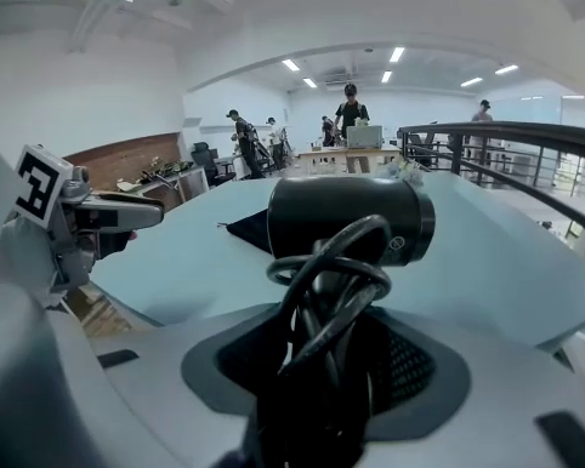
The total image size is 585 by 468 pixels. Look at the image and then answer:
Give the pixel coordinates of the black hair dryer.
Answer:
(347, 222)

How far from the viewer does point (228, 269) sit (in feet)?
1.02

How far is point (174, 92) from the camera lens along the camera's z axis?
2.43m

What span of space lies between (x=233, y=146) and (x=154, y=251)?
4601 millimetres

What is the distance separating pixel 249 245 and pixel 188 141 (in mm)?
3629

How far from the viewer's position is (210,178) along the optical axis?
3299 mm

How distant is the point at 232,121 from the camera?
393.6 centimetres

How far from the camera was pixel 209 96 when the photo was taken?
315.5 cm

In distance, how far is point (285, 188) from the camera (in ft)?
0.38

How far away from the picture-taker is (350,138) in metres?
1.90

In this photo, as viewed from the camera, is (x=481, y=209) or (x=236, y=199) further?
(x=236, y=199)

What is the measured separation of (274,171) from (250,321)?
5517mm

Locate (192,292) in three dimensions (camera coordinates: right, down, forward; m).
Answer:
(-0.158, 0.092, 0.274)

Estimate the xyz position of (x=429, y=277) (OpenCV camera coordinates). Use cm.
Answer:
(18.6, 6.4, 21.0)

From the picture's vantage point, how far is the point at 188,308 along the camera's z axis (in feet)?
0.81

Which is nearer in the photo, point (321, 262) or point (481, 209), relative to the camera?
point (321, 262)

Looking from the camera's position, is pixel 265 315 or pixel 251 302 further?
pixel 251 302

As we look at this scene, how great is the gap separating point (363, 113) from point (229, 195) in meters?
2.50
